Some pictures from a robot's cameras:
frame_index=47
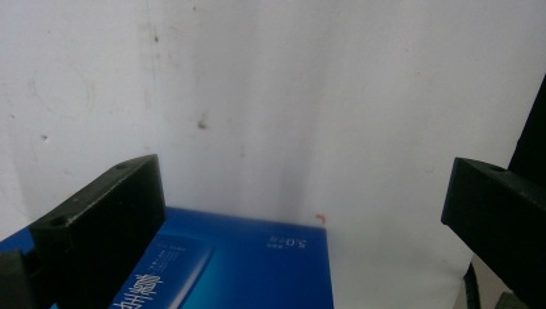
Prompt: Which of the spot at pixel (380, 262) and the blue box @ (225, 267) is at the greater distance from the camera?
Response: Looks like the spot at pixel (380, 262).

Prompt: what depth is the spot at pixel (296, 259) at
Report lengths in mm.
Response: That's 222 millimetres.

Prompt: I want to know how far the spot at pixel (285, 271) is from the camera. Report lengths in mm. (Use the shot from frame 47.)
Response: I'd say 209 millimetres.

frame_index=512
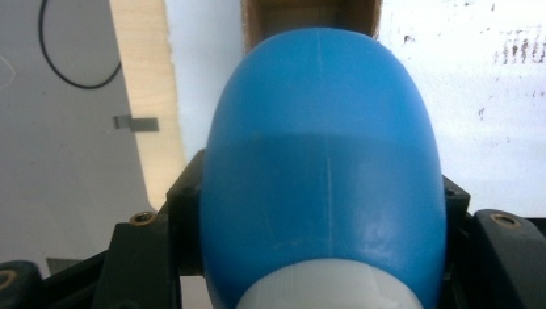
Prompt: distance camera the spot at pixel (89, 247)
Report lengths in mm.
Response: Depth: 1305 millimetres.

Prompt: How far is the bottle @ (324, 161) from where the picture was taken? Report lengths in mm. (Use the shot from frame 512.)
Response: Roughly 64 millimetres from the viewpoint.

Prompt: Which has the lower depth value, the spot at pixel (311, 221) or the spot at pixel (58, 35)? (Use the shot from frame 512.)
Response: The nearer one is the spot at pixel (311, 221).

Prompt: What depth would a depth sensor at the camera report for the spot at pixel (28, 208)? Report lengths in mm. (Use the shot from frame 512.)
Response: The spot at pixel (28, 208) sits about 1250 millimetres away.

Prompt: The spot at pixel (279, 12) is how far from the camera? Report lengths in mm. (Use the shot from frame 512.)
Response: Somewhere near 348 millimetres.

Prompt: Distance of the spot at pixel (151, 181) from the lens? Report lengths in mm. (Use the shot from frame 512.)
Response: Depth: 459 millimetres.

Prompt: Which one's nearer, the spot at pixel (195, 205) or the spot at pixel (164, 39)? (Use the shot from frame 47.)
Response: The spot at pixel (164, 39) is nearer the lens.

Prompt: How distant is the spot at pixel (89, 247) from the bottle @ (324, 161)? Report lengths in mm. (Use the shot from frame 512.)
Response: The distance is about 1566 millimetres.

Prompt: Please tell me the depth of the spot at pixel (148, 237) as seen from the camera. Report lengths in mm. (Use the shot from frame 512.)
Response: Around 67 millimetres.

